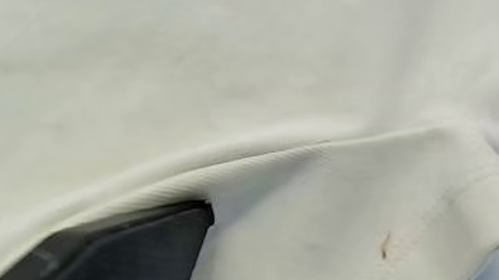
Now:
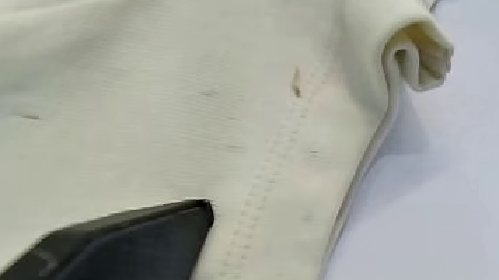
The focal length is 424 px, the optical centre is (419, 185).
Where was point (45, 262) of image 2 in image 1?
on the gripper
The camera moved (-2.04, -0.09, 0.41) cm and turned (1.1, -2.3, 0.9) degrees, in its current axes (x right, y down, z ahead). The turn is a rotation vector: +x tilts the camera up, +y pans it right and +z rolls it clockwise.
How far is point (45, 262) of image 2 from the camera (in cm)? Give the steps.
Match in image 1: it moves with the camera, so can't triangulate
Estimated depth ~ 6.0 cm
